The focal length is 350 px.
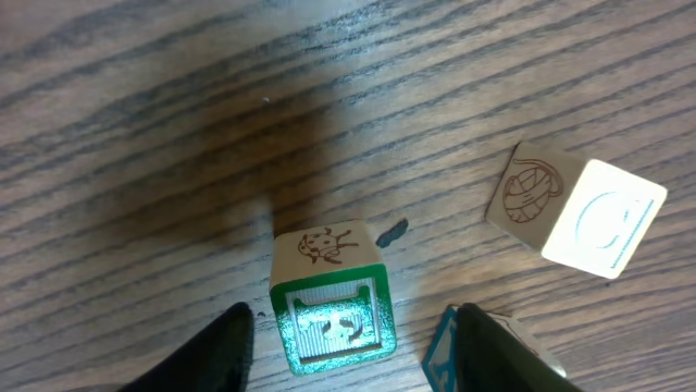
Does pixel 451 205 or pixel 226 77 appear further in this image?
pixel 451 205

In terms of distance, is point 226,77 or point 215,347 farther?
point 226,77

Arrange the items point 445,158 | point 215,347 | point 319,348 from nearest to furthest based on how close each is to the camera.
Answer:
point 215,347, point 319,348, point 445,158

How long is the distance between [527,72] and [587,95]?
0.96 inches

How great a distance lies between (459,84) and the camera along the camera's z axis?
10.8cm

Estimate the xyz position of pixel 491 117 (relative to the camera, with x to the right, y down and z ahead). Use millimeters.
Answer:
(46, -26, 113)

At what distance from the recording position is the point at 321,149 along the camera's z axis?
0.11 meters

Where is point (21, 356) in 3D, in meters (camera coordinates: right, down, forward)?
(-0.103, 0.050, 0.110)

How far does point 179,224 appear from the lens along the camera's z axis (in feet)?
0.35

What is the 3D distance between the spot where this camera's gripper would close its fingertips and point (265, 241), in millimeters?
37

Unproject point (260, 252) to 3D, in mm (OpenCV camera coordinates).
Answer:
(-28, 18, 113)

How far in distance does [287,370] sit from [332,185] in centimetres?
7.2

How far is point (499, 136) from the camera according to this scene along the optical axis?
4.56 inches

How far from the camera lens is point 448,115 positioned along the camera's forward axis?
0.11 meters

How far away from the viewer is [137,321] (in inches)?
4.46

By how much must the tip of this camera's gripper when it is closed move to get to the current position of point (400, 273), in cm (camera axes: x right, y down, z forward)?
(1.9, -0.7, 2.9)

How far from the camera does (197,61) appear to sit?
95mm

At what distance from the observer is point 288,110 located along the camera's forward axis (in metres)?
0.10

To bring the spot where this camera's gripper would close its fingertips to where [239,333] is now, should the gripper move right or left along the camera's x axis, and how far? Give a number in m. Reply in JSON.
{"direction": "left", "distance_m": 0.025}

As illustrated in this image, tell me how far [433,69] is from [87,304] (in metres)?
0.13

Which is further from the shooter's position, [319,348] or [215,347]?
[319,348]

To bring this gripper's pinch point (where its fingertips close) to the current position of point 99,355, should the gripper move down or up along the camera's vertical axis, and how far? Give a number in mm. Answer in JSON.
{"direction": "down", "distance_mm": 18}

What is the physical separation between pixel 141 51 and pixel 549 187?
116 millimetres

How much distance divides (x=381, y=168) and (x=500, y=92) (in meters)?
0.04

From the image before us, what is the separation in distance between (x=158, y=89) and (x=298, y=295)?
0.218ft

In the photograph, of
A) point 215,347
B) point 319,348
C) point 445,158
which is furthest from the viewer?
point 445,158

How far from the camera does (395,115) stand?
10.8 cm
